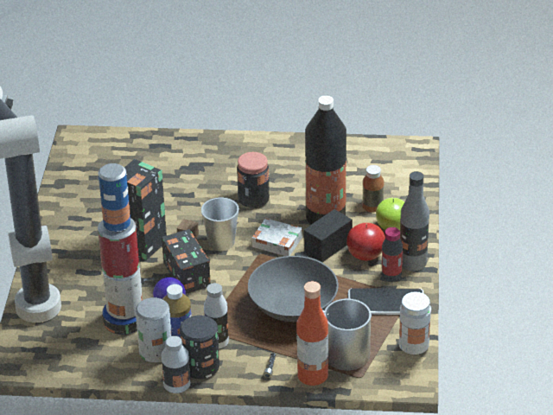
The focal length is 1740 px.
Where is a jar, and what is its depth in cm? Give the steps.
Position in the image: (252, 180)
Edges: (251, 152), (254, 207)
Apparent span = √((254 − 251)² + (207 − 152)²) = 55 px
Real span ≈ 12.3 cm
Distance = focal length × real span ÷ apparent span = 1740 × 12.3 ÷ 55 = 389.1 cm
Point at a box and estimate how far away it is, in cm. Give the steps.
Position in the image: (276, 237)
Edges: (256, 232), (297, 243)
Apparent span = √((297 − 256)² + (243 − 232)²) = 42 px
Real span ≈ 9.2 cm
Distance = focal length × real span ÷ apparent span = 1740 × 9.2 ÷ 42 = 381.1 cm
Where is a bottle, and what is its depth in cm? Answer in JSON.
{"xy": [217, 312], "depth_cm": 343.9}
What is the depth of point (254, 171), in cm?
378.5
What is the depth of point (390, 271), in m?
3.638
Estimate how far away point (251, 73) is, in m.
5.776
